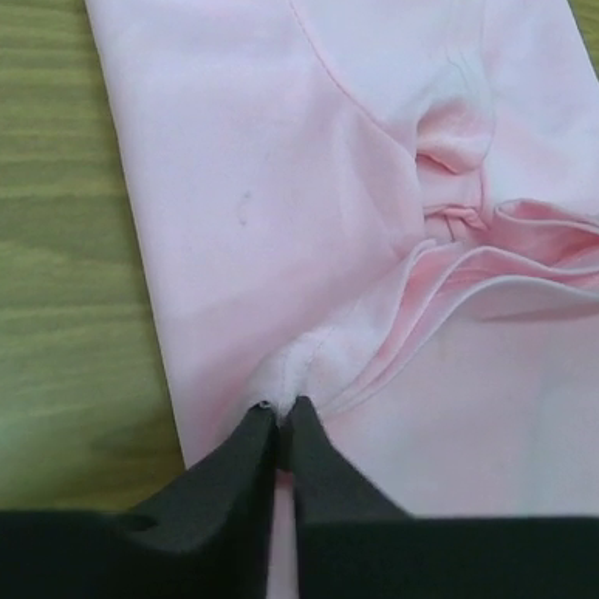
<question>Which way should someone move the pink cloth at (392, 229) so it appears centred left-to-right in the photo, with the camera unchanged?</question>
<answer>Left.</answer>
<question>If the gripper were moved 4.3 centimeters forward, would its fingertips pass beyond the pink cloth at (392, 229)?</question>
<answer>No.</answer>
